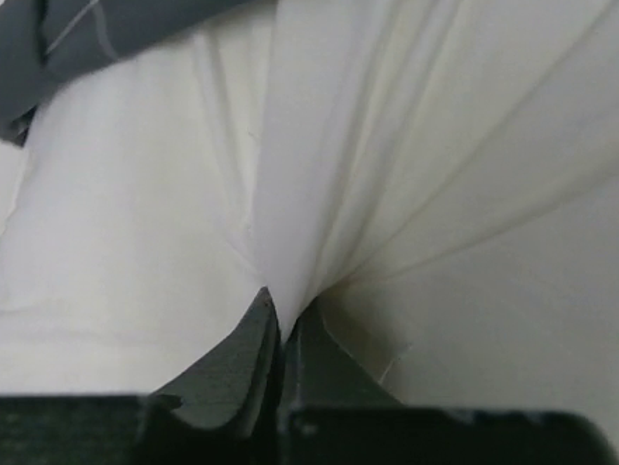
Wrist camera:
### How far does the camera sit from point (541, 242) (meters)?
Its depth is about 0.191 m.

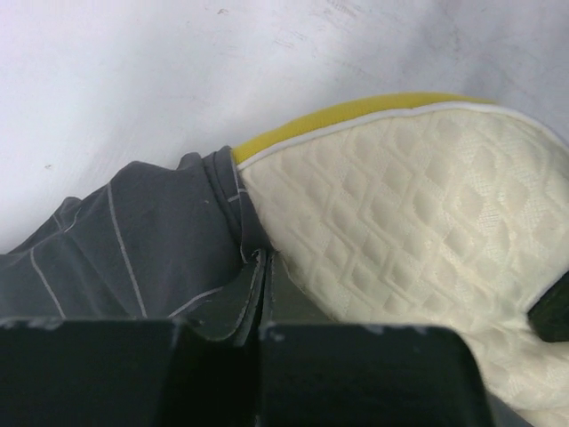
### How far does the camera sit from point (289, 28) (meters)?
Its depth is about 0.265 m.

